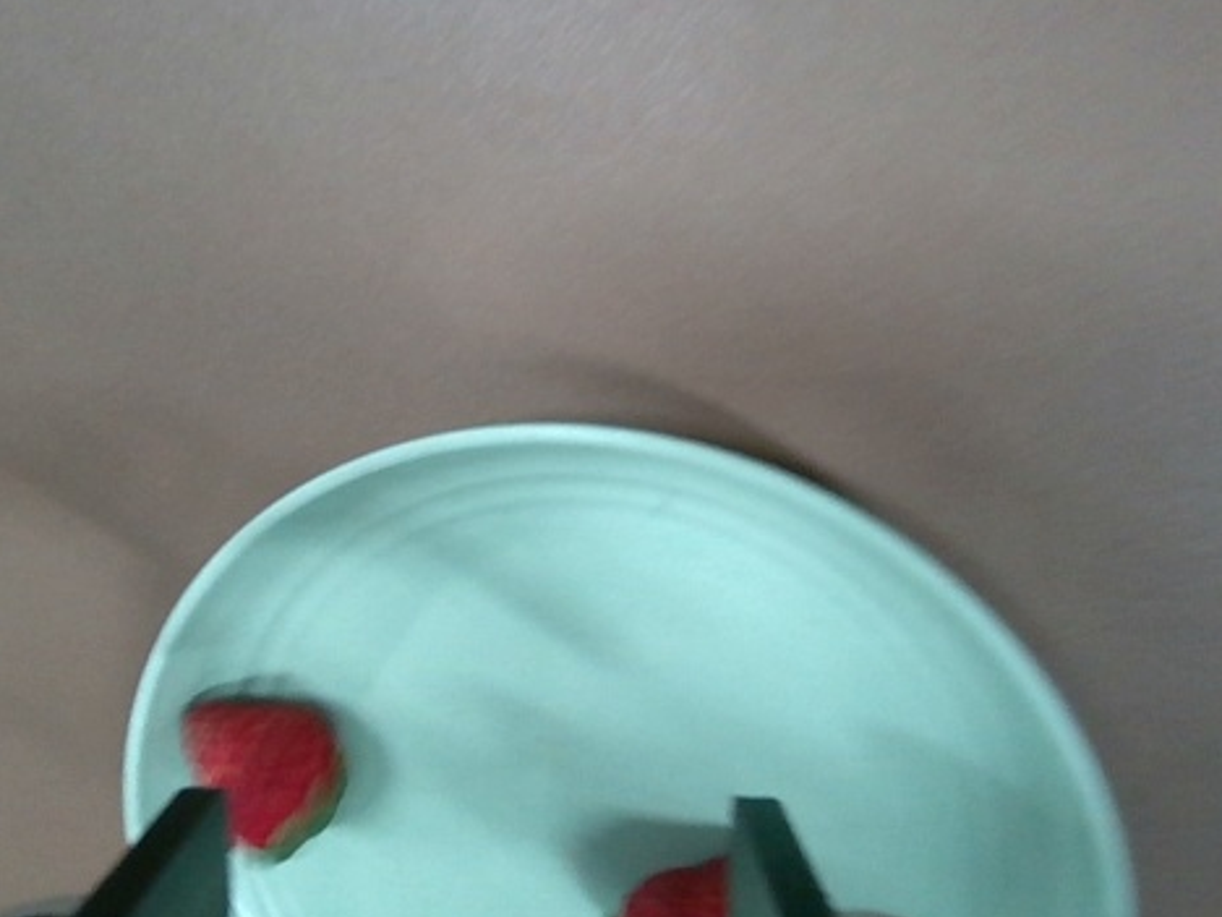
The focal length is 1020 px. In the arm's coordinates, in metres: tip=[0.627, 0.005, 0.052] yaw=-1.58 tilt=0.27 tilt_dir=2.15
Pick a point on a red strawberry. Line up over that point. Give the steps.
Red strawberry: at (270, 753)
Where the gripper would land: (552, 716)
Offset right in the image ≈ -0.056 m
Offset up in the image ≈ -0.004 m
Image right, in the arm's axes = (cos(yaw), sin(yaw)) = (cos(-1.58), sin(-1.58)) = (-0.009, -1.000)
Image up, in the arm's axes = (-sin(yaw), cos(yaw)) = (1.000, -0.009)
Move = offset right * image right + offset up * image up = -0.056 * (-0.009, -1.000) + (-0.004) * (1.000, -0.009) = (-0.003, 0.056) m
Target = tip + move = (0.627, 0.005) + (-0.003, 0.056) = (0.624, 0.061) m
Length of the move = sqrt((-0.003)^2 + 0.056^2) = 0.056 m
Already lined up (within 0.02 m)? 0.056 >= 0.02, so no
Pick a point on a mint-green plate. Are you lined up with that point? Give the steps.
Mint-green plate: at (578, 636)
Where the gripper would land: (552, 716)
Offset right in the image ≈ 0.006 m
Offset up in the image ≈ 0.019 m
Image right, in the arm's axes = (cos(yaw), sin(yaw)) = (cos(-1.58), sin(-1.58)) = (-0.009, -1.000)
Image up, in the arm's axes = (-sin(yaw), cos(yaw)) = (1.000, -0.009)
Move = offset right * image right + offset up * image up = 0.006 * (-0.009, -1.000) + 0.019 * (1.000, -0.009) = (0.019, -0.006) m
Target = tip + move = (0.627, 0.005) + (0.019, -0.006) = (0.646, -0.001) m
Length of the move = sqrt(0.019^2 + (-0.006)^2) = 0.01992 m
Lined up (within 0.02 m)? 0.01992 < 0.02, so yes
